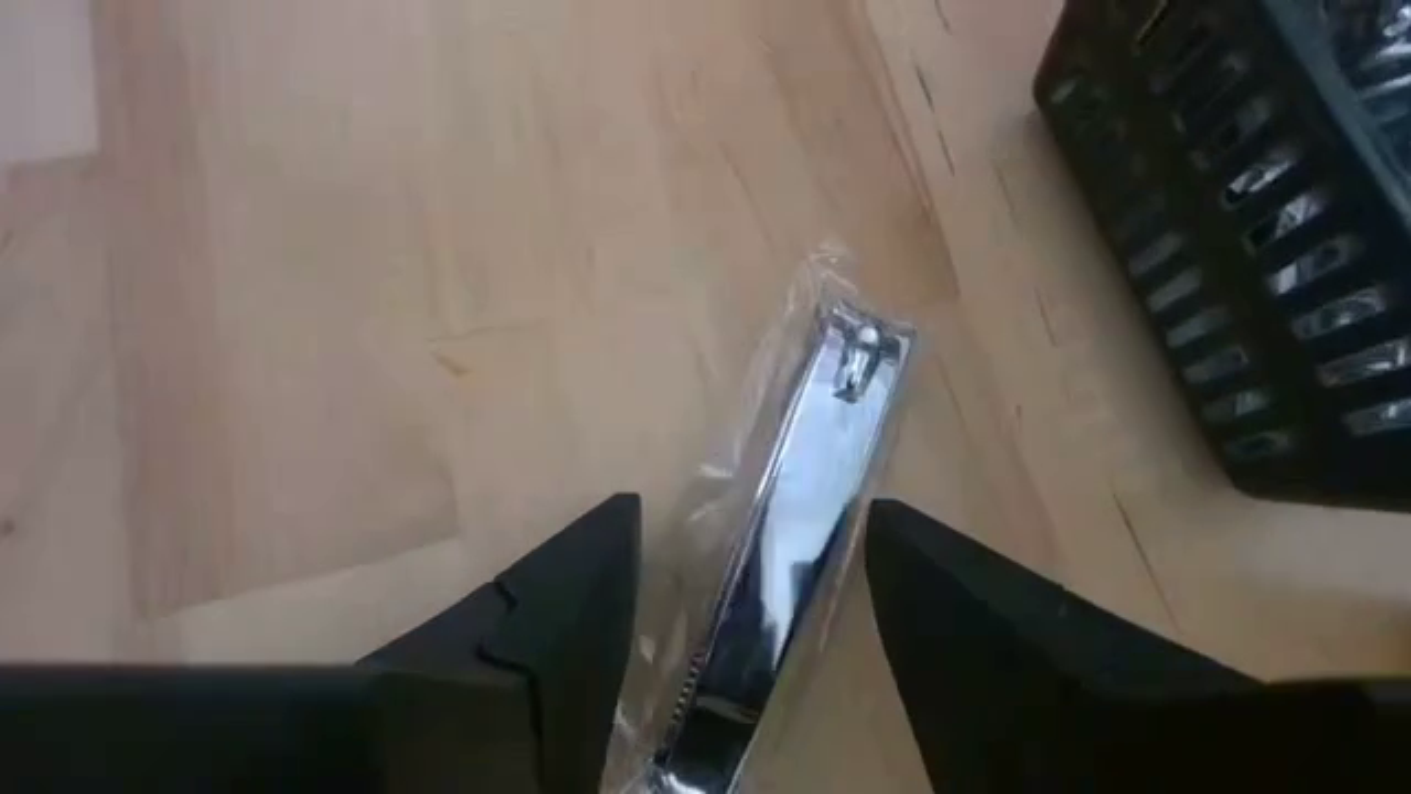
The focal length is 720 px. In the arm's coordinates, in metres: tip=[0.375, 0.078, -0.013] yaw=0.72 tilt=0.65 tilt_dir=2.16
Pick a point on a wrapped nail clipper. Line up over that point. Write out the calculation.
Wrapped nail clipper: pixel (796, 530)
Where the gripper would land: (768, 523)
Offset right in the image: about 0.005 m
Offset up in the image: about 0.000 m
Image right, in the arm's axes = (cos(yaw), sin(yaw)) = (cos(0.72), sin(0.72)) = (0.752, 0.659)
Image up, in the arm's axes = (-sin(yaw), cos(yaw)) = (-0.659, 0.752)
Move = offset right * image right + offset up * image up = 0.005 * (0.752, 0.659) + 0.000 * (-0.659, 0.752) = (0.004, 0.003) m
Target = tip + move = (0.375, 0.078) + (0.004, 0.003) = (0.379, 0.081) m
Length of the move = sqrt(0.004^2 + 0.003^2) = 0.005 m
Lined up before moving (within 0.02 m)? 0.005 < 0.02, so yes
